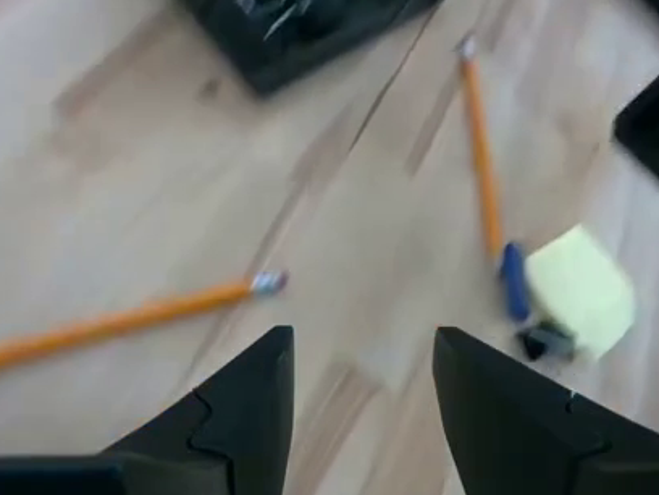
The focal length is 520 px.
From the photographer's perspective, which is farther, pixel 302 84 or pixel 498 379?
pixel 302 84

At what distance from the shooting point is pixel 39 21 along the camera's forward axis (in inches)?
9.73

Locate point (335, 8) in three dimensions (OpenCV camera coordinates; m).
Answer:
(0.003, -0.153, 0.338)

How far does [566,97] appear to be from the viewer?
1.519 ft

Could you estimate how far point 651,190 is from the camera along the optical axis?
0.477 meters

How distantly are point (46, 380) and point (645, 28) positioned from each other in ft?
2.217

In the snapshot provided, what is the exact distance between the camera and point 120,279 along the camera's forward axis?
226mm

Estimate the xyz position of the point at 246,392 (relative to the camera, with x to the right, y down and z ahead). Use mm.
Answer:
(-12, 20, 73)

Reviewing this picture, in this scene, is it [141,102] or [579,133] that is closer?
[141,102]

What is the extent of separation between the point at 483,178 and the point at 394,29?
0.410 ft

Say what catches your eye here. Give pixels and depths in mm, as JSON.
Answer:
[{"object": "orange pencil", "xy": [41, 345], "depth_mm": 202}]

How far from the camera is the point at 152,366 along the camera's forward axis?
0.725 feet

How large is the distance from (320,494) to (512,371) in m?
0.184

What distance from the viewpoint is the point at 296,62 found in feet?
1.008

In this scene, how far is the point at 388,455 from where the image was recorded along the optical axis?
0.852ft

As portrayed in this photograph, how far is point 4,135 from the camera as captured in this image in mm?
222

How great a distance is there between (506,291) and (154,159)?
0.229m
